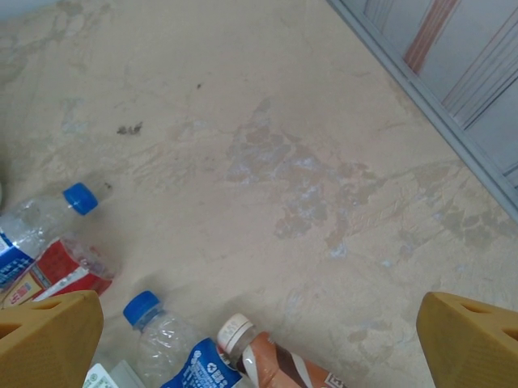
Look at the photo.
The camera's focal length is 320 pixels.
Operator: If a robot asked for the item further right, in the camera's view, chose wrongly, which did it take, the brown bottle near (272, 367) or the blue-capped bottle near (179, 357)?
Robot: the blue-capped bottle
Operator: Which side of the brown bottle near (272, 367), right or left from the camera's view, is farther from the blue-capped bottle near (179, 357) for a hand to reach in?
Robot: right
